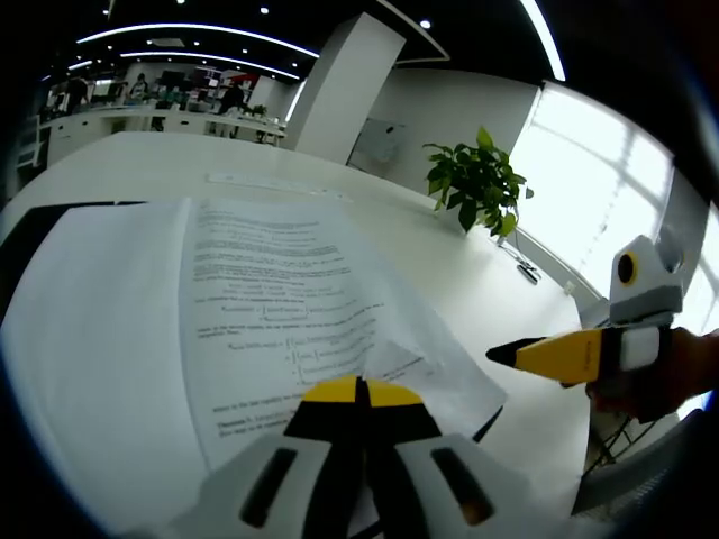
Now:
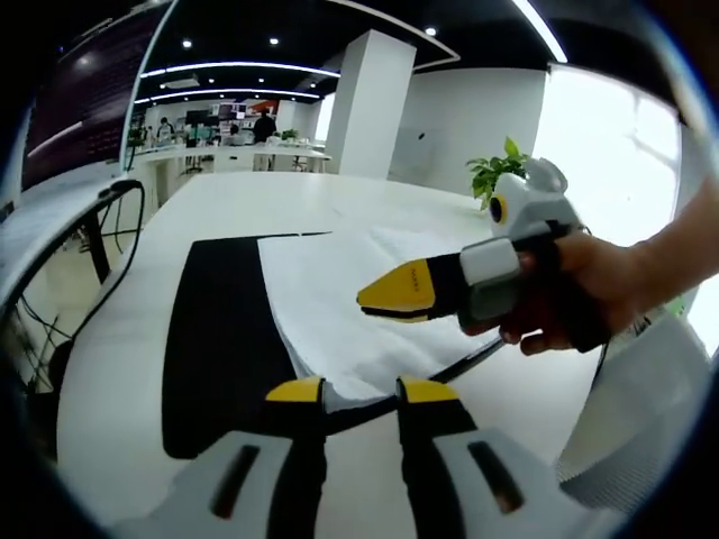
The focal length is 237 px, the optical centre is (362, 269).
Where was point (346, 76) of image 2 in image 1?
[324, 58]
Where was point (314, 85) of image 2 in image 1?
[295, 65]
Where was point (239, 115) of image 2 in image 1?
[212, 82]
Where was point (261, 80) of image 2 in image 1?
[244, 51]
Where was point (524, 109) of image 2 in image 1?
[505, 120]
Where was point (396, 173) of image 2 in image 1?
[354, 162]
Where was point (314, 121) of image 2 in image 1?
[288, 102]
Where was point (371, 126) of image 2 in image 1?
[337, 110]
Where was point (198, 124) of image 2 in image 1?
[174, 87]
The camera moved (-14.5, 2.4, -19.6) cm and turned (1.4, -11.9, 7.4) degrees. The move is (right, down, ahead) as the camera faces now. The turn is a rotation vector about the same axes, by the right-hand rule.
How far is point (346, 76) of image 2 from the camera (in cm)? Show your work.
Same point in image 1: (324, 58)
Lens distortion: too large to triangulate
Depth ~ 235.9 cm
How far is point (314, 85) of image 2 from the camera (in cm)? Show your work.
Same point in image 1: (295, 65)
Lens distortion: too large to triangulate
Depth ~ 518.3 cm
